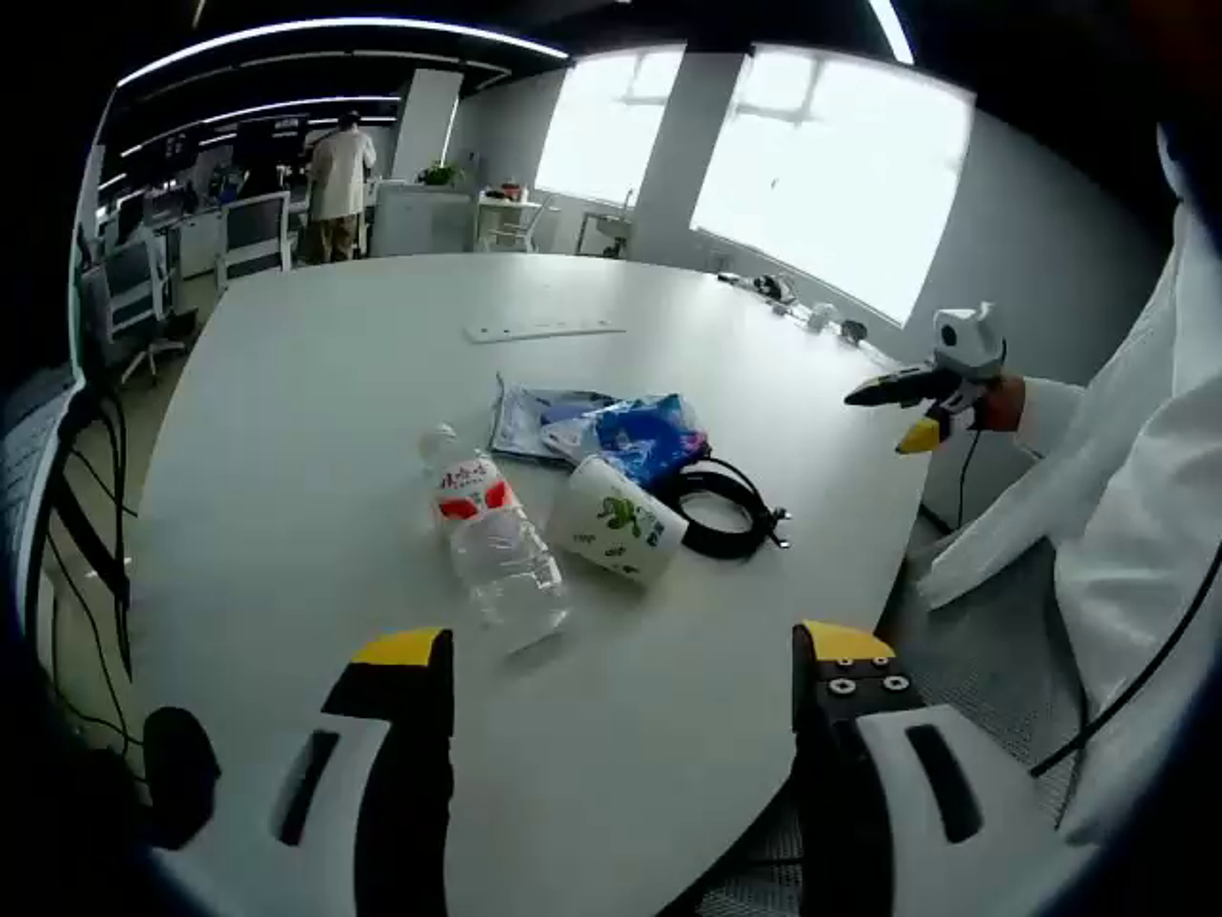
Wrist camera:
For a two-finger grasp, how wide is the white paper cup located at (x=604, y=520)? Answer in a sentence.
The physical width of the white paper cup located at (x=604, y=520) comes out to 8.0 centimetres.
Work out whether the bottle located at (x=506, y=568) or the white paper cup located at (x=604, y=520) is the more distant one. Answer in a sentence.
Between the bottle located at (x=506, y=568) and the white paper cup located at (x=604, y=520), the more distant from the lens is the white paper cup.
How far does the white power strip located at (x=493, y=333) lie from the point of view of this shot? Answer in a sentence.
Looking through the camera, the white power strip located at (x=493, y=333) is about 55.3 centimetres away.
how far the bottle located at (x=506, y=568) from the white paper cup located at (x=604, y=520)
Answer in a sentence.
Measured in 3D, the distance from the bottle located at (x=506, y=568) to the white paper cup located at (x=604, y=520) is 6.9 centimetres.
